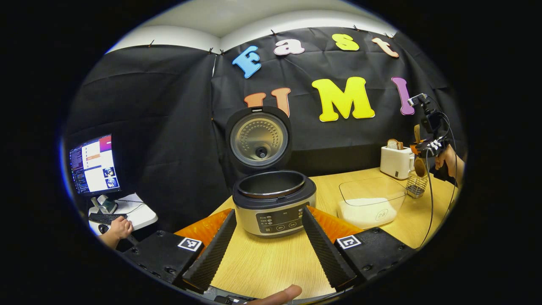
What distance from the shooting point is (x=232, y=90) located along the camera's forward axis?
33.40 inches

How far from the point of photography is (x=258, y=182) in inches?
15.65

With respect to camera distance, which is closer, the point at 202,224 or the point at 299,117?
the point at 202,224

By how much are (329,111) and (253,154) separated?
0.496 metres

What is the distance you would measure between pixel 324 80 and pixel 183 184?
3.715 ft

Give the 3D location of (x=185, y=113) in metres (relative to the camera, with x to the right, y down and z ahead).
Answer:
(-0.582, -0.312, 0.750)

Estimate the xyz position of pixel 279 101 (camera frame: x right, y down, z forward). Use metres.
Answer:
(0.055, -0.355, 0.745)

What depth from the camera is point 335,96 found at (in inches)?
23.85

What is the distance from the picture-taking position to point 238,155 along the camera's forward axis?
43.7 cm

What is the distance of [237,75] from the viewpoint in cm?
82.9

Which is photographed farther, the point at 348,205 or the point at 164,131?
the point at 164,131

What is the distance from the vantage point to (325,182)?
616 millimetres

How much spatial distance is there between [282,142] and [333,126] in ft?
1.246

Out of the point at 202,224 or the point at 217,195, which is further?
the point at 217,195

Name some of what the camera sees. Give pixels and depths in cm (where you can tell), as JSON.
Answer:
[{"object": "rice tub", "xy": [370, 203], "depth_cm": 30.8}, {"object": "rice cooker", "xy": [273, 201], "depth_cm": 26.1}, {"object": "chopstick holder", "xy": [416, 185]}]

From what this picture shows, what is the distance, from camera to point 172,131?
0.695m

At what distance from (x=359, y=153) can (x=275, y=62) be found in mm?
840

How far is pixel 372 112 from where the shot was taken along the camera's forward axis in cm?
53.4
